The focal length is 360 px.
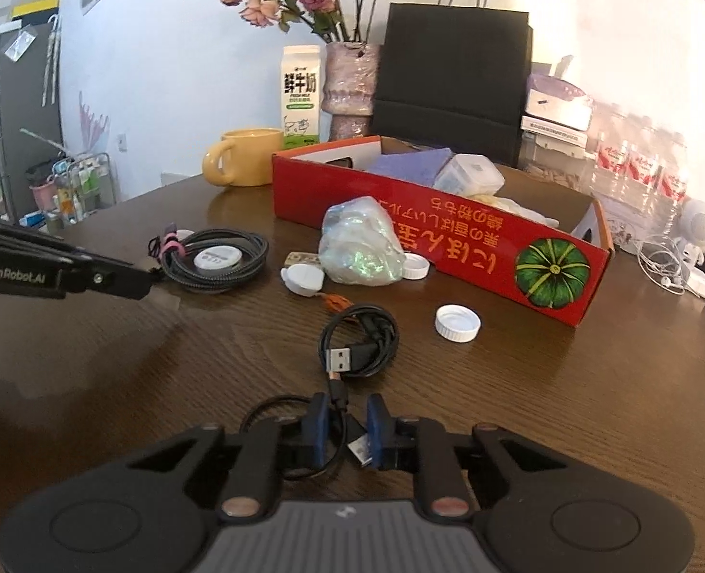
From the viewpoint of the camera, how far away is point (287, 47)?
570 millimetres

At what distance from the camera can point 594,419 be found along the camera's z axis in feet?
0.56

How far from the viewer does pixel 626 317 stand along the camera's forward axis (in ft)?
0.89

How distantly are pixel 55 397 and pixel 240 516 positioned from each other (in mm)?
195

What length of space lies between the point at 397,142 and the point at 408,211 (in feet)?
0.86

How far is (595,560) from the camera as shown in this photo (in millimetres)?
32

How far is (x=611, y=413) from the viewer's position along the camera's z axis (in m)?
0.17

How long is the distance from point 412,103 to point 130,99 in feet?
4.32

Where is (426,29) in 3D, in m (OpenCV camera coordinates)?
(0.125, -0.439, 0.479)

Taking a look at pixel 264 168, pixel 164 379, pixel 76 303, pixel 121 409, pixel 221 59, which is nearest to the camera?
pixel 121 409

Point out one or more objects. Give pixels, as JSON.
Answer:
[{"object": "thin black USB cable", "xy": [364, 341]}, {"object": "clear strip", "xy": [166, 301]}]

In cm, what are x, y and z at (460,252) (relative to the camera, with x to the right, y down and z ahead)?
(8.8, -2.9, 28.1)

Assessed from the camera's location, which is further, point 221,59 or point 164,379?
point 221,59

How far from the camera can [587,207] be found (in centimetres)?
38.2

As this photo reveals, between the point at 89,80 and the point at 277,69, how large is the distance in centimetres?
148.5

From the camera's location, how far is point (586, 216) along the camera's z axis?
37.9 centimetres

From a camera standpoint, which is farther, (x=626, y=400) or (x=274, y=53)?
(x=274, y=53)

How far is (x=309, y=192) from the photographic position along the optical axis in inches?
13.51
